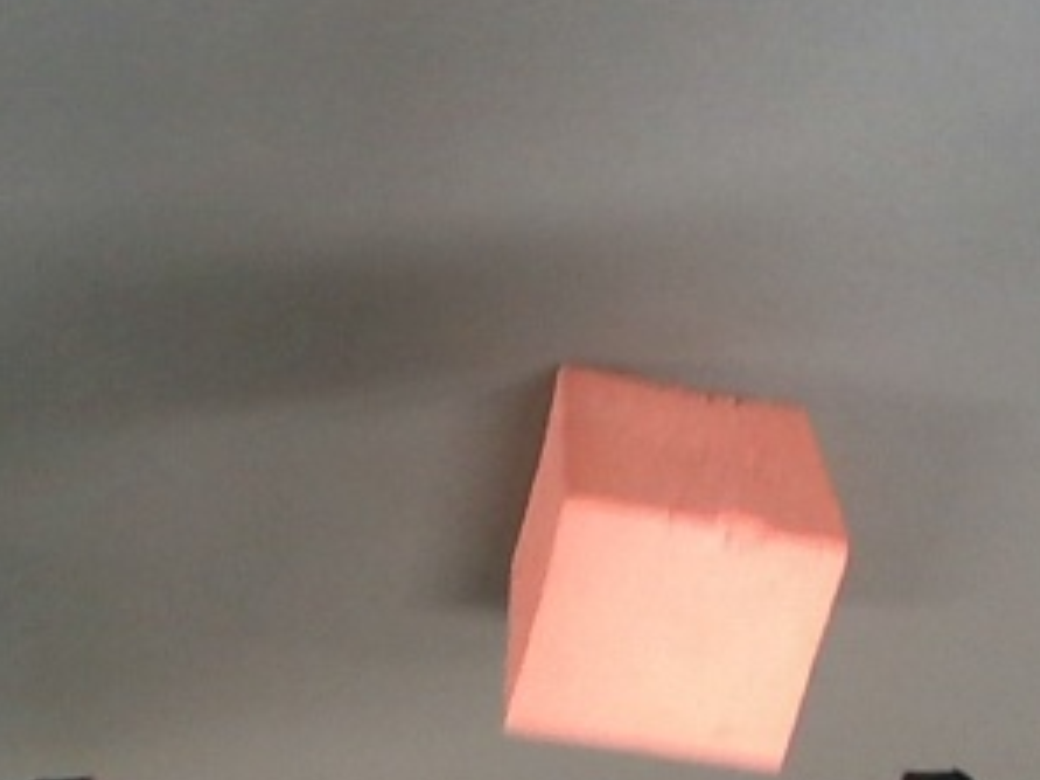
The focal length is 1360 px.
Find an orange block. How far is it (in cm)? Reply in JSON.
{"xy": [677, 571], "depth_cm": 27.8}
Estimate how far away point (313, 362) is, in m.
0.324
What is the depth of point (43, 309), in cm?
31.5
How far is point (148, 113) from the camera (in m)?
0.296
